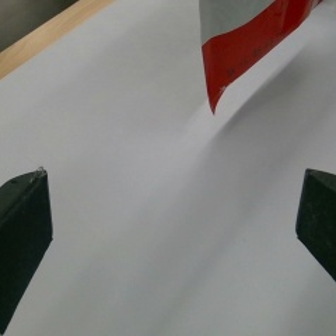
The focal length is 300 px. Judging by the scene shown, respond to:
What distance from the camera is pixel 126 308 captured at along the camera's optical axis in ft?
0.676

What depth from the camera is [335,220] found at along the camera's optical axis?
8.7cm

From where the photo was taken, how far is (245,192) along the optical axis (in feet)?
0.811

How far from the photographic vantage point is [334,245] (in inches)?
3.47

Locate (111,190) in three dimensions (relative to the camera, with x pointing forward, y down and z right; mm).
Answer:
(258, 20, -49)

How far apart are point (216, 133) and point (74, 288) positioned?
0.176m

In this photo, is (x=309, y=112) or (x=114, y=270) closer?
(x=114, y=270)

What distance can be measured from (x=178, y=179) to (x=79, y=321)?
0.427ft

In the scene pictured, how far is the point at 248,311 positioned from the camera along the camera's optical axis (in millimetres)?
200

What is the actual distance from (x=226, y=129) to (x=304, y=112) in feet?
0.237

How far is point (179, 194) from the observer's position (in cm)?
25.1

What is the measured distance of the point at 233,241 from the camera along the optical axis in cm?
22.6

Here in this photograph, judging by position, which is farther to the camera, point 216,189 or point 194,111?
point 194,111

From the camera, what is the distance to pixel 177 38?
0.366 metres

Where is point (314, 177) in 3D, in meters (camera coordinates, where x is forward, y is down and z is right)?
(0.093, 0.003, 0.043)

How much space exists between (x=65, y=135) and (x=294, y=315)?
0.244m
